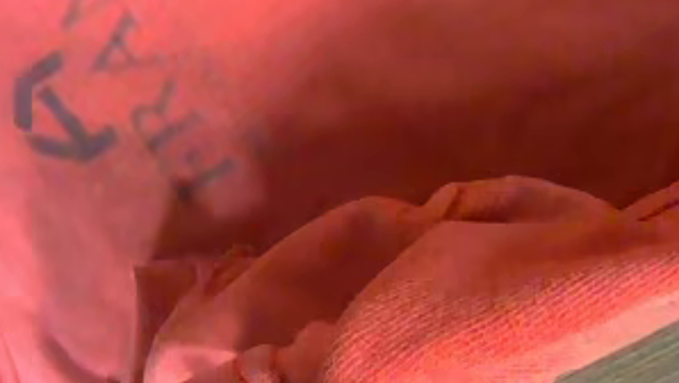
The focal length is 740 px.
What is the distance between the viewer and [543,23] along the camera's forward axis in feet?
0.736

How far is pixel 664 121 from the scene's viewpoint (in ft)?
0.730

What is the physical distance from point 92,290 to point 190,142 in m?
0.065

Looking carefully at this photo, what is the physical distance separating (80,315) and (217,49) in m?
0.107

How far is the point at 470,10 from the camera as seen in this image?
228 mm

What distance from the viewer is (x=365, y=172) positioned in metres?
0.239

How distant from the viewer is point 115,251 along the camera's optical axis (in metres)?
0.260

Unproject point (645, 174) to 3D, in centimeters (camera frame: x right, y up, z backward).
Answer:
(9.2, 0.5, -22.4)

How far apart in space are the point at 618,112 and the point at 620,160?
0.015m

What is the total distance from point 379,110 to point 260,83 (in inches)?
1.59

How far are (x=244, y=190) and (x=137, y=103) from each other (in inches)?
1.87

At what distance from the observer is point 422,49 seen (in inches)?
9.15

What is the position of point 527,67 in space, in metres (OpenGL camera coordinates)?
(0.058, 0.038, -0.227)

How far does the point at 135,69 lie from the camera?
248 mm

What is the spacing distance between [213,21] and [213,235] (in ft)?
0.236

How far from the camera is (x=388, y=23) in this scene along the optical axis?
0.233m

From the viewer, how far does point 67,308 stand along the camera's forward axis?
0.263 meters

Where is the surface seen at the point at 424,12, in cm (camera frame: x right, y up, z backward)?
(2.7, 5.6, -23.0)
